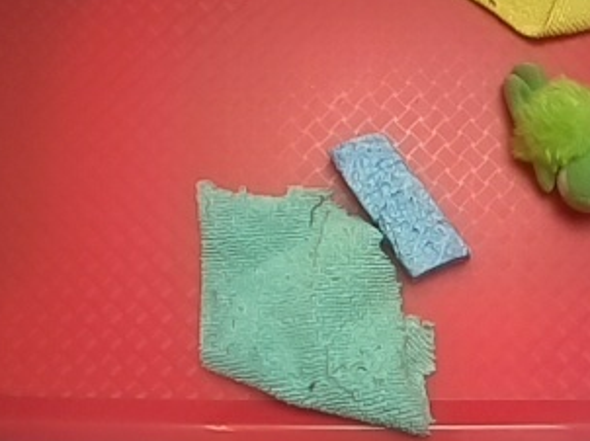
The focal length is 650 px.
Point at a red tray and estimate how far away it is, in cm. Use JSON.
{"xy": [114, 106], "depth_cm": 31.8}
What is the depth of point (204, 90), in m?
0.318
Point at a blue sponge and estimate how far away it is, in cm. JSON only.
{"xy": [401, 203], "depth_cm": 29.8}
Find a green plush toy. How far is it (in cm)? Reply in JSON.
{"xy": [573, 137], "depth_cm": 28.6}
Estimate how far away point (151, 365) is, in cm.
30.5
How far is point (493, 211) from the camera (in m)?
0.310
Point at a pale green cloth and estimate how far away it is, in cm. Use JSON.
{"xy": [305, 303], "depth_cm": 29.2}
